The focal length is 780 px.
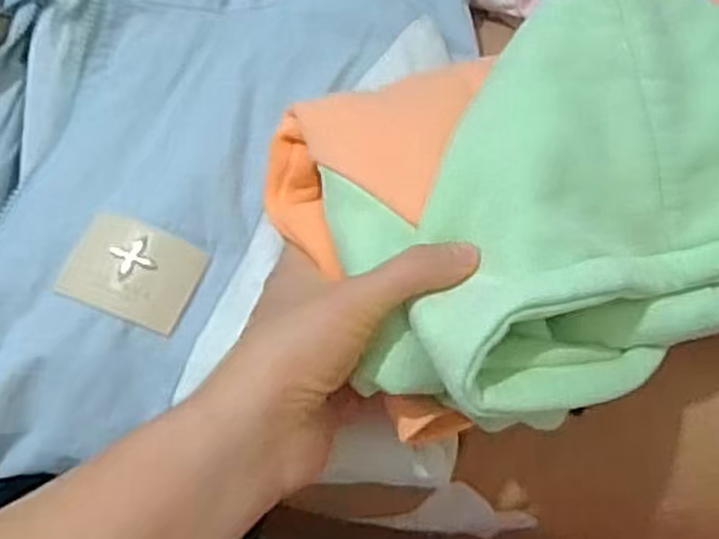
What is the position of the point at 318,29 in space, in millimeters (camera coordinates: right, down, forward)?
(-24, -142, 457)

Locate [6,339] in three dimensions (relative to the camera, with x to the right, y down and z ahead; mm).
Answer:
(-159, 29, 407)

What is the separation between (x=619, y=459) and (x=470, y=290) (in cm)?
16.1

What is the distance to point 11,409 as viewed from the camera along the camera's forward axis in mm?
404

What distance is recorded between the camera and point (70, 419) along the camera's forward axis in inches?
15.83

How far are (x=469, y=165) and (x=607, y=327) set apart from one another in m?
0.096

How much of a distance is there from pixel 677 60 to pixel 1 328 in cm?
35.1

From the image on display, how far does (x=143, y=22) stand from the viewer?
1.472ft

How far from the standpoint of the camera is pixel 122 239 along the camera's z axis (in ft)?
1.362

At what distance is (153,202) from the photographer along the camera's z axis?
16.57 inches

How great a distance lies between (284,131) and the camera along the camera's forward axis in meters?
0.413

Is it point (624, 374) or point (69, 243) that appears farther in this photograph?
point (69, 243)

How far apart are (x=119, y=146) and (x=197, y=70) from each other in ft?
0.187

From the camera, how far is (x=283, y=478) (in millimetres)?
320

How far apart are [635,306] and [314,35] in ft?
0.796

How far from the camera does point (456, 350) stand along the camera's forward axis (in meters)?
0.303

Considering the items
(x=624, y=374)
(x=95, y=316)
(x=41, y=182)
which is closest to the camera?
(x=624, y=374)

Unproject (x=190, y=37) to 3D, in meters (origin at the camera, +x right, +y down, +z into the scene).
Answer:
(-0.093, -0.132, 0.450)

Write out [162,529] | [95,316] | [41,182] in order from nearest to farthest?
[162,529] → [95,316] → [41,182]

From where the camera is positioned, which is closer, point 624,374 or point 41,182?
point 624,374

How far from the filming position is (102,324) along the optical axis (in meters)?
0.403

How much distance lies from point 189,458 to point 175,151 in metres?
0.188
